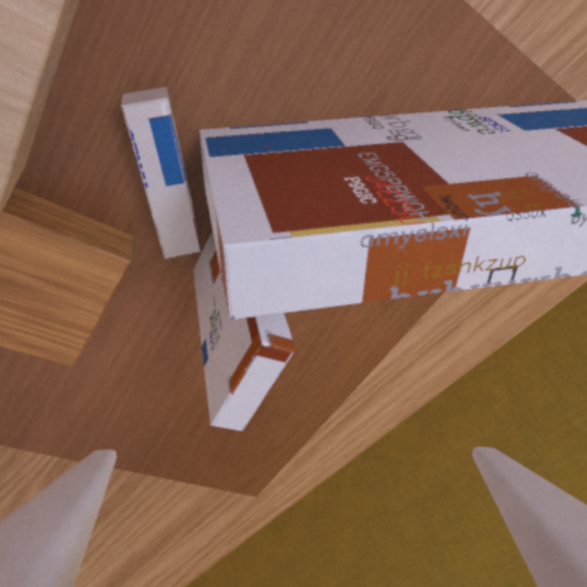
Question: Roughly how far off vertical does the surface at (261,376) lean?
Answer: 90°

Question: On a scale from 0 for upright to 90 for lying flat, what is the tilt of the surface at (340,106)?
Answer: 90°

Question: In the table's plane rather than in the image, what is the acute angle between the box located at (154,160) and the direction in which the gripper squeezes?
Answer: 83°

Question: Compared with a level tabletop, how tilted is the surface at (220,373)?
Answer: 90°

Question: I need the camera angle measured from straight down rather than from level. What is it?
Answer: 39°

